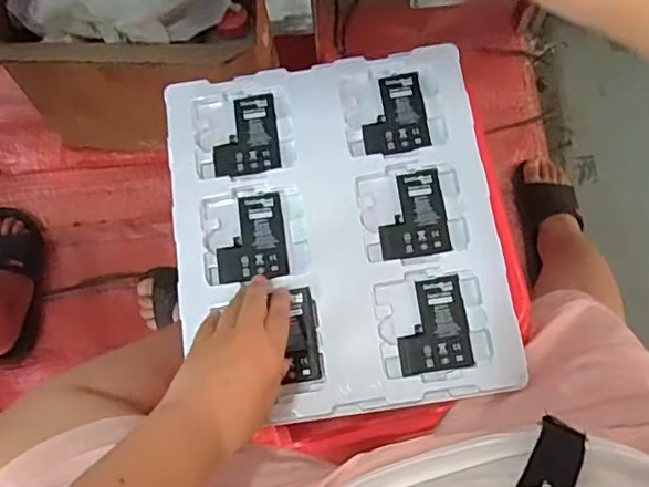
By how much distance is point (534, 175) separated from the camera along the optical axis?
1.051m

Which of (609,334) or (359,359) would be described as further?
(609,334)

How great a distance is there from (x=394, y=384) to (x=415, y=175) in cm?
18.7

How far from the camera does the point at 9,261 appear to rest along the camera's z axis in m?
1.050

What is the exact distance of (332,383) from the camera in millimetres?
521

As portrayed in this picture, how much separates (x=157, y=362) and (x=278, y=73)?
0.958 ft

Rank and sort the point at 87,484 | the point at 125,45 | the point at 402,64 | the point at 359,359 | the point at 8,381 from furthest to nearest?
the point at 8,381 > the point at 125,45 > the point at 402,64 > the point at 359,359 > the point at 87,484

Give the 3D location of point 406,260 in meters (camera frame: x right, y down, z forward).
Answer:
(0.072, 0.015, 0.552)

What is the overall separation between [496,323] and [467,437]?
0.154 metres

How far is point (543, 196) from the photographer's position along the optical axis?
41.41 inches

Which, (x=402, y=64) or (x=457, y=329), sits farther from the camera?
(x=402, y=64)

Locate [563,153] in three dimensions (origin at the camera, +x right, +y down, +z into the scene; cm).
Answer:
(42.2, -15.9, 111.3)

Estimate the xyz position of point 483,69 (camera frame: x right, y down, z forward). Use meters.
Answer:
(0.281, -0.307, 1.114)

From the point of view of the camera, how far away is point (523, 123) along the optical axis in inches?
44.04

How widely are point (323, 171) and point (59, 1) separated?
0.509 meters

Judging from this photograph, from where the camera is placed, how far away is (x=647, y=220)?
1058 millimetres

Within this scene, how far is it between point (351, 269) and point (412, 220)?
0.071 metres

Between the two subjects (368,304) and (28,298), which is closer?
(368,304)

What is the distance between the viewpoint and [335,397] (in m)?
0.516

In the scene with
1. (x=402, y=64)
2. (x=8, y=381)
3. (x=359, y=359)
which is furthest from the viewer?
(x=8, y=381)

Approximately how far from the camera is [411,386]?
51.8 centimetres

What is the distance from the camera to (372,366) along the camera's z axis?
0.525 meters

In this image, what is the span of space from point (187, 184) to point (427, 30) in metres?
0.704
